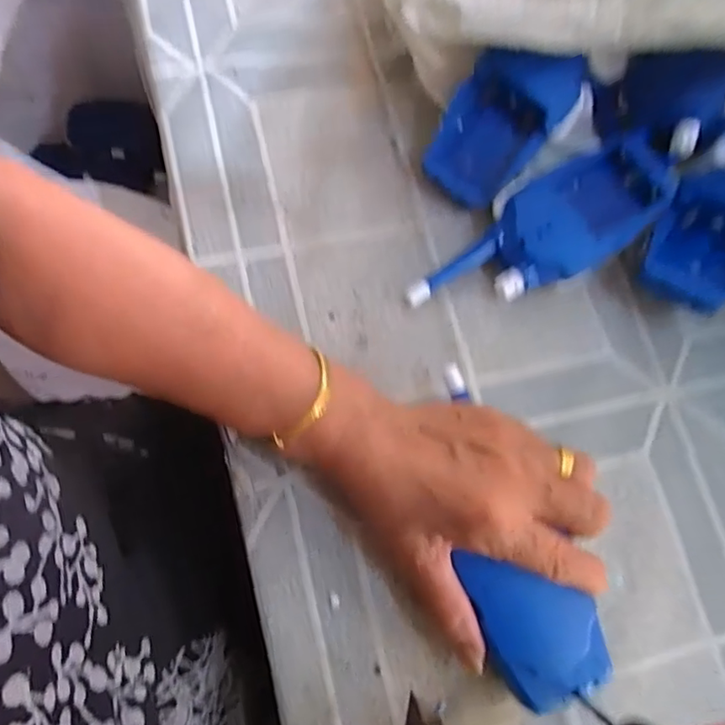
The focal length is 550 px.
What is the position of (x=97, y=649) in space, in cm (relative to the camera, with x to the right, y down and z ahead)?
(-10.8, 11.7, 21.6)

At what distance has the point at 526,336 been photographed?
336 millimetres

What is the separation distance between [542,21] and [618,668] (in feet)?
1.090

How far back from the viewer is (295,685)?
0.268 metres

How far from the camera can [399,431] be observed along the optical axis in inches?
10.53

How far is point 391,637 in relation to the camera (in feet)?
0.913

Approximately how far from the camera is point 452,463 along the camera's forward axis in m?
0.254

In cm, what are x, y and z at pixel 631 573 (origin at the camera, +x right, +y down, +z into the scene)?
(14.5, 11.5, 30.5)

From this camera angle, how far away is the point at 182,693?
0.874 ft

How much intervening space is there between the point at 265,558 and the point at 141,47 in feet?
1.063

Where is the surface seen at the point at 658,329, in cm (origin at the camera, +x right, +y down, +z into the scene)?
(17.7, -1.9, 34.5)

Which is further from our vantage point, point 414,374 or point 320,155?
point 320,155

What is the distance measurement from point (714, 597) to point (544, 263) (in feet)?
0.668

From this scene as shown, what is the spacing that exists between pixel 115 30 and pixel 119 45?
0.022m

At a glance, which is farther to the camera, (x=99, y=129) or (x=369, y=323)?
(x=99, y=129)

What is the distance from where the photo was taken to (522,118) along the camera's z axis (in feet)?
1.105

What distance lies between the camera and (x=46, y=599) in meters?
0.187

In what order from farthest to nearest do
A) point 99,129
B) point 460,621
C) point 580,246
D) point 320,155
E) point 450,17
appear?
point 99,129
point 320,155
point 580,246
point 450,17
point 460,621

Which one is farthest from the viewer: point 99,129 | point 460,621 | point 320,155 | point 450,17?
point 99,129

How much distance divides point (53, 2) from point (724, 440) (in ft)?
2.084

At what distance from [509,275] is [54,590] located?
0.274 m

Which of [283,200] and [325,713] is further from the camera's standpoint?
[283,200]

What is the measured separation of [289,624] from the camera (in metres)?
0.275
